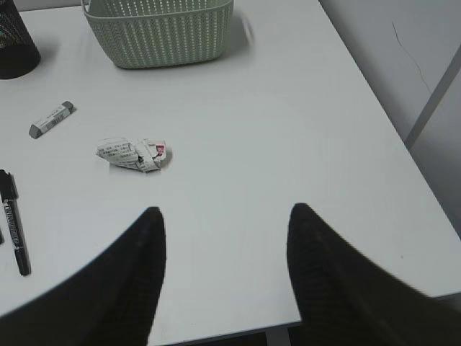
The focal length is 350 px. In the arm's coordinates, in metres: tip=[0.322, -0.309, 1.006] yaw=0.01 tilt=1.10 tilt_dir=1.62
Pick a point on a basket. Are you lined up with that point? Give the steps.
Basket: at (141, 34)
Spot straight below the gripper: below the image
Error right in the image ≈ -0.122 m
Error up in the image ≈ 0.383 m
Image right, in the arm's axes = (cos(yaw), sin(yaw)) = (cos(0.01), sin(0.01)) = (1.000, 0.010)
Image up, in the arm's axes = (-sin(yaw), cos(yaw)) = (-0.010, 1.000)
Move = error right × image right + error up × image up = -0.122 × (1.000, 0.010) + 0.383 × (-0.010, 1.000) = (-0.126, 0.382) m
Goal = tip + move = (0.322, -0.309) + (-0.126, 0.382) = (0.196, 0.073) m
Distance to move = √((-0.126)² + 0.382²) = 0.402 m
Lined up (within 0.02 m)? 0.402 ≥ 0.02, so no
